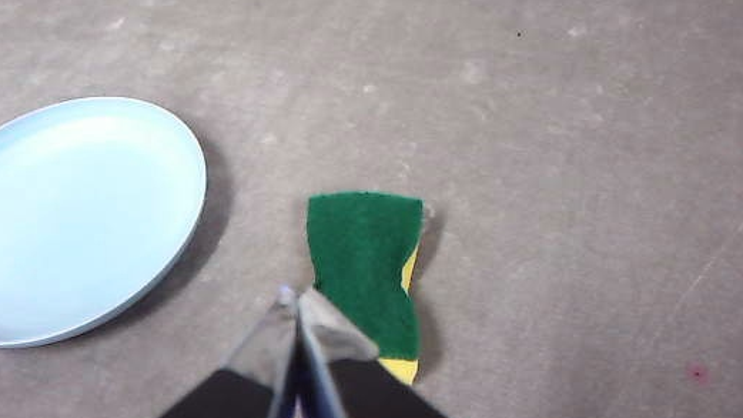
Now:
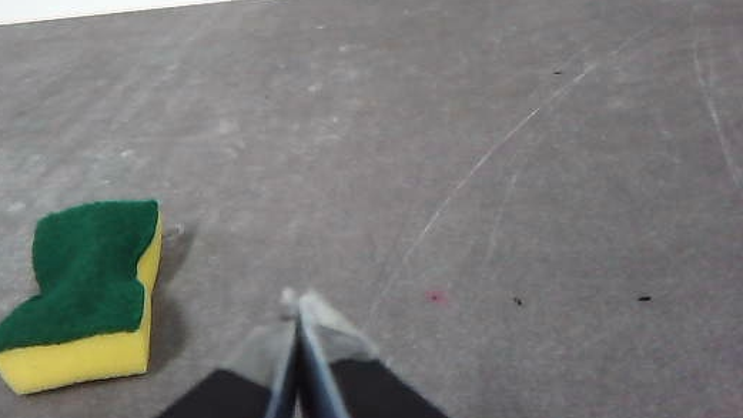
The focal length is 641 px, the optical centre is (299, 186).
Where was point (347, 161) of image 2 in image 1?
[611, 160]
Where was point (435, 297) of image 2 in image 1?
[699, 374]
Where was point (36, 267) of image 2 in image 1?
[311, 251]
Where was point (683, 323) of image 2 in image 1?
out of view
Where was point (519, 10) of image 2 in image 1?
out of view
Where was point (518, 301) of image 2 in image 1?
out of view
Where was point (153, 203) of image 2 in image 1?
[418, 202]
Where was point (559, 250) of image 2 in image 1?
out of view
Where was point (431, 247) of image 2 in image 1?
[699, 308]
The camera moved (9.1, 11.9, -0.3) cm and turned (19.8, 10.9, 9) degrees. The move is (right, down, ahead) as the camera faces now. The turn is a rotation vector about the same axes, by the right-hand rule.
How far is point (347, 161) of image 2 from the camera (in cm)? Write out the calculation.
In image 1: (611, 160)
Lens distortion: small
Without the rotation = (611, 160) rotated by (-19.8, -10.9, -9) degrees = (488, 343)
Shift in y = 343 - 161 = 182 px
Pixels from centre = 343 - 186 = 157 px
Depth = (focal length * move down - pixels from centre * move ahead) / shift = (641 * 11.9 - 157 * (-0.3)) / 182 = (7627.9 - (-47.1)) / 182 = 7675 / 182 = 42.2 cm
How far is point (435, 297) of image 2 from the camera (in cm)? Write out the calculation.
In image 1: (699, 374)
Lens distortion: small
Without the rotation = (699, 374) rotated by (-19.8, -10.9, -9) degrees = (634, 551)
Shift in y = 551 - 297 = 254 px
Pixels from centre = 551 - 186 = 365 px
Depth = (focal length * move down - pixels from centre * move ahead) / shift = (641 * 11.9 - 365 * (-0.3)) / 254 = (7627.9 - (-109.5)) / 254 = 7737.4 / 254 = 30.5 cm
